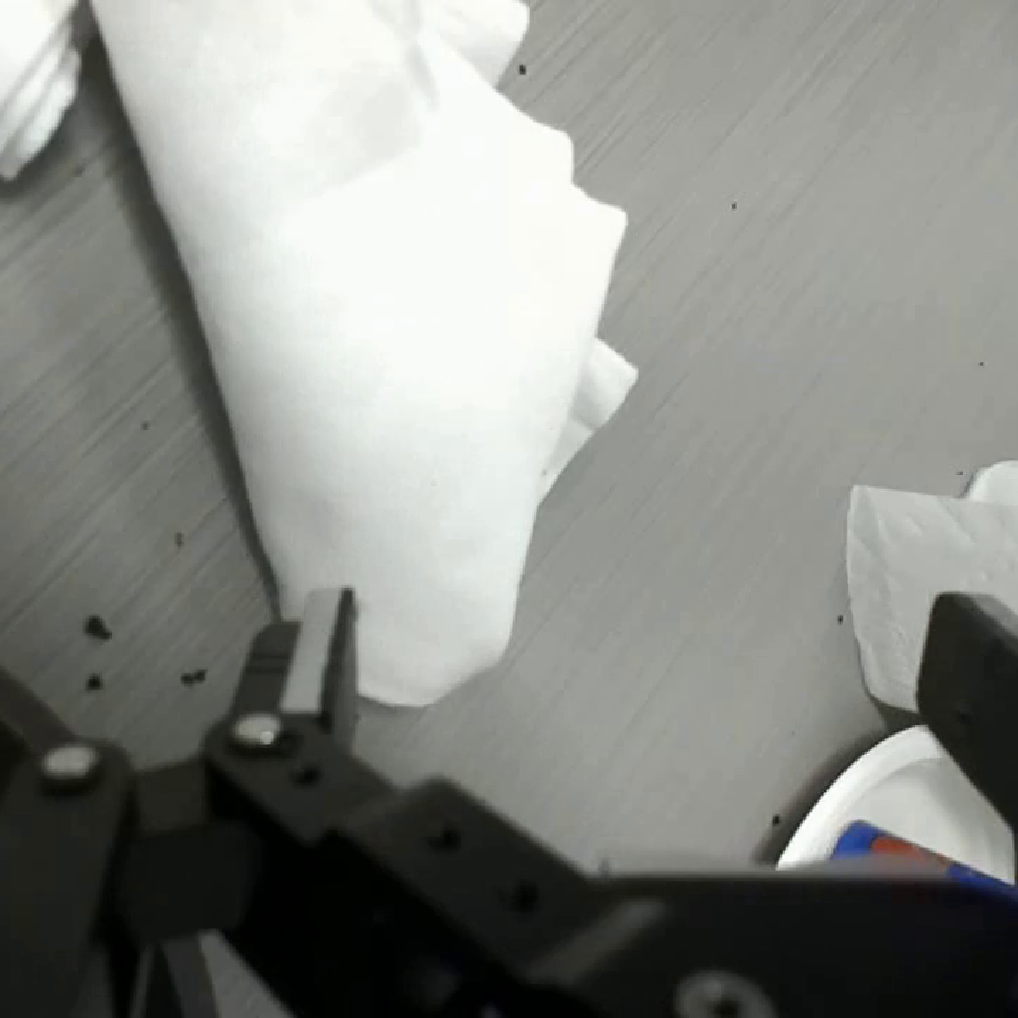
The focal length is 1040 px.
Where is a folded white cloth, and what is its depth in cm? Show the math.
Location: (398, 382)
Endpoints: (213, 367), (620, 239)
Span in pixels = sqrt((620 - 213)^2 + (367 - 239)^2) = 427 px
True span ≈ 10.1 cm
Distance = focal length * true span / span in pixels = 1040 * 10.1 / 427 = 24.6 cm
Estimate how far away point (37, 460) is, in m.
0.233
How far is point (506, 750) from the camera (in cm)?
33.0
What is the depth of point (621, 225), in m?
0.250
